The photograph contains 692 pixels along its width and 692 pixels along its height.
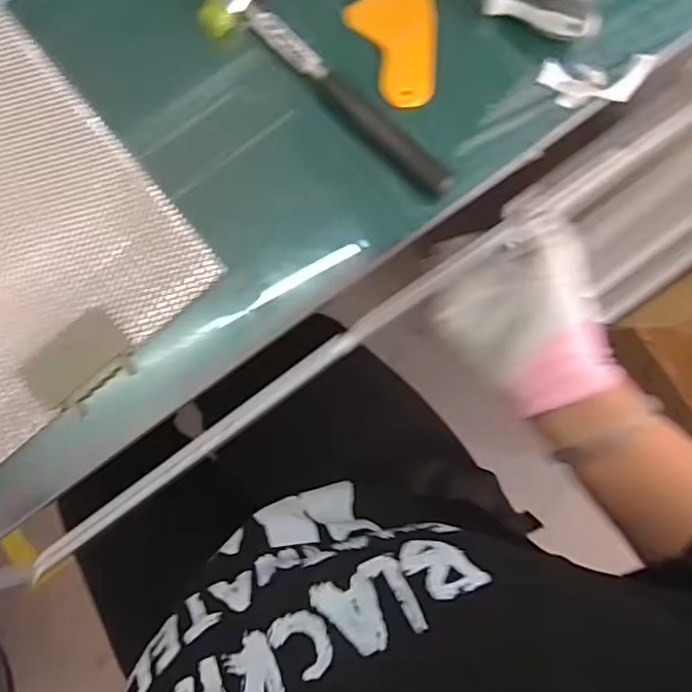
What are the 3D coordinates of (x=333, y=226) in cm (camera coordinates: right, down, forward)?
(-3.2, -23.0, 118.0)

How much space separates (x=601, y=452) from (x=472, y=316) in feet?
0.45

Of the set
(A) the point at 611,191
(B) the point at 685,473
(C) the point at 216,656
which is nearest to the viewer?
(C) the point at 216,656

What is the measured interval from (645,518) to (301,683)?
270mm

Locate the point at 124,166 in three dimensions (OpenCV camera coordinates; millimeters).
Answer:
(-180, -143, 463)

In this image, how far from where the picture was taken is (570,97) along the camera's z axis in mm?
529

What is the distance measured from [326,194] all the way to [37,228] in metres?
0.77

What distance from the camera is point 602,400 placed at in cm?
42.3

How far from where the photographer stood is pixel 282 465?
591mm

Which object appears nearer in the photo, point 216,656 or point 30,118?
point 216,656

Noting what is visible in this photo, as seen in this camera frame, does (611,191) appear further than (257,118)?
No

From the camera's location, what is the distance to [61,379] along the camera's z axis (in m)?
0.44

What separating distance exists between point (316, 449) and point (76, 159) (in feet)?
1.12

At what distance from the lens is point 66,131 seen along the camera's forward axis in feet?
1.52

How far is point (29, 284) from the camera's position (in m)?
0.45

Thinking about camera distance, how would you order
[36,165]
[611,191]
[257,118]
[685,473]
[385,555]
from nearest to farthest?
[385,555], [685,473], [36,165], [611,191], [257,118]

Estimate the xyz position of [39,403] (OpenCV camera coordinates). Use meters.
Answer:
(-0.246, 0.046, 0.435)

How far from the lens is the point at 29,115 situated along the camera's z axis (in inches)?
18.26

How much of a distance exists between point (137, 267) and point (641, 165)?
598 mm

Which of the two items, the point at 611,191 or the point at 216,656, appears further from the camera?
the point at 611,191

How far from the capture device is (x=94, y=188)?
46.2cm

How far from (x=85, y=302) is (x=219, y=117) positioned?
77.4 centimetres

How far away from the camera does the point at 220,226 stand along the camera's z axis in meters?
1.19
